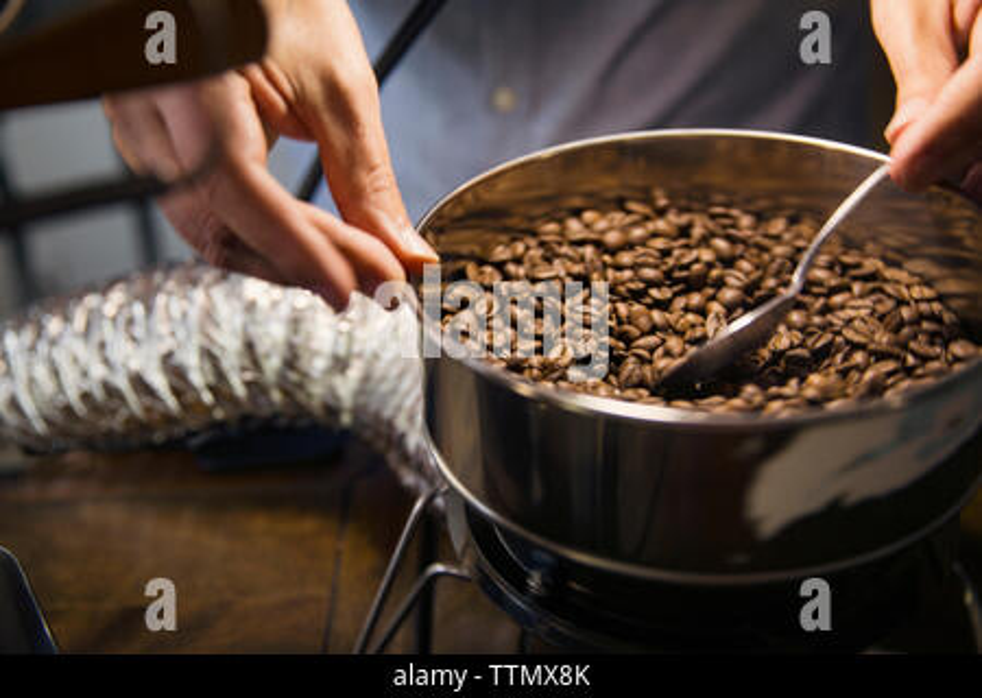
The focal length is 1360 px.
Estimate the distance between the camera and the burner stand leg at 393,566.
Answer:
52.2 cm
Could you estimate how far the metal stirring paddle at 771,308 is from the camera?
Answer:
45.6 cm
The spot at pixel 57,413 closer than 40 cm to the lens? Write 1 for yes and 0 for no.
Answer:
0
Estimate, in the real 3D scene, the distance from the burner stand leg at 393,566 to the metal stirring paddle at 771,308.
Answer:
17.6 cm
Report the depth value at the spot at pixel 684,332.
Answer:
48.5 cm
